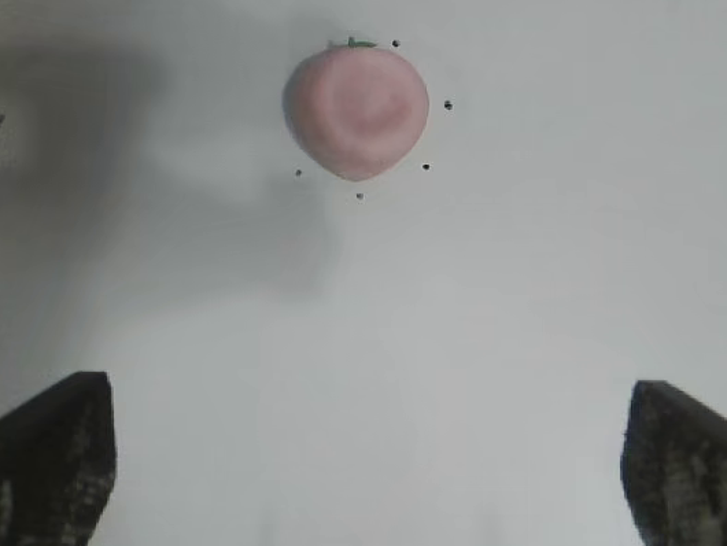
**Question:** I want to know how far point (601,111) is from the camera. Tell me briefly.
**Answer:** 0.368 m, roughly.

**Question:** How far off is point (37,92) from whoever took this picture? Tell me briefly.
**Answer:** Its depth is about 0.387 m.

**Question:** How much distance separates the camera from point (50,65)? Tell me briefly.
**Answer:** Its depth is about 0.389 m.

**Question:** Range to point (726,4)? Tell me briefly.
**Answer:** About 0.371 m from the camera.

